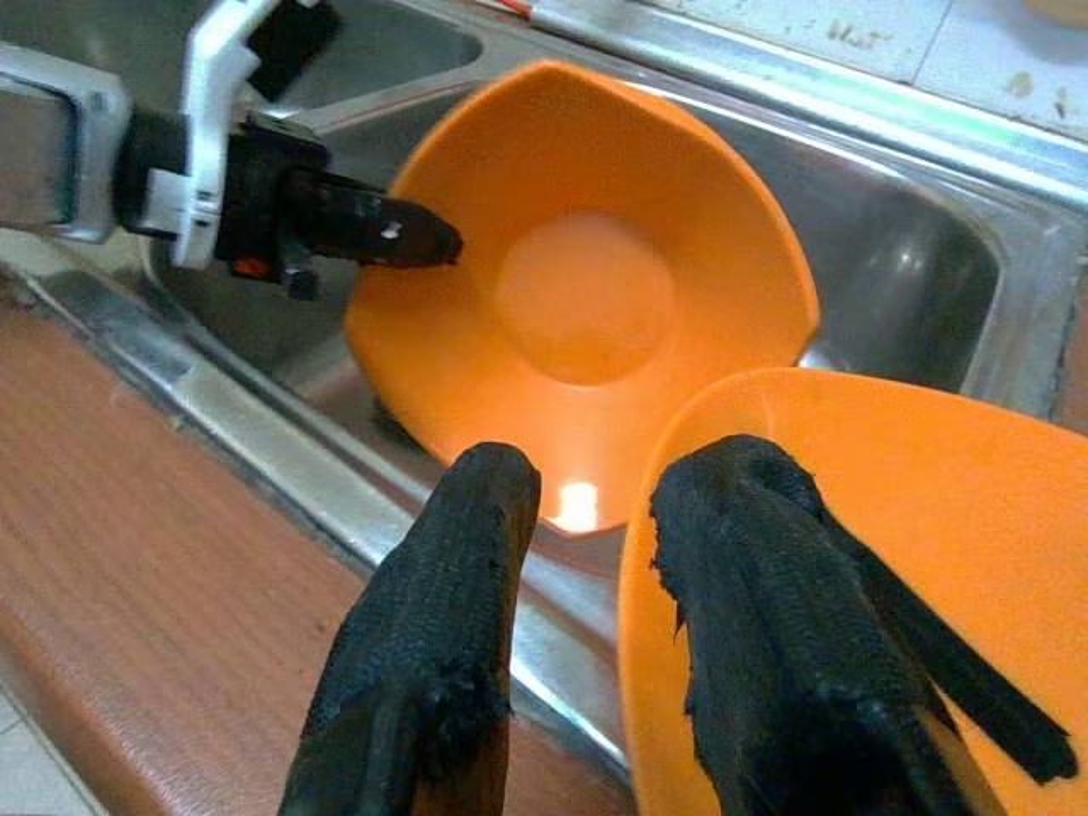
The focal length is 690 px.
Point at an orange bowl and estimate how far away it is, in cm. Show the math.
Position in the image: (633, 271)
Edges: (411, 434), (723, 143)
Size in the image = sqrt((723 - 411)**2 + (434 - 143)**2) = 427 px
Real size ~ 19.6 cm
Depth = focal length * real size / size in the image = 690 * 19.6 / 427 = 31.7 cm
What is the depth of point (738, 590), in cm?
7.1
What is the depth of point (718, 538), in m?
0.079
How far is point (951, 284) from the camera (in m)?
0.378
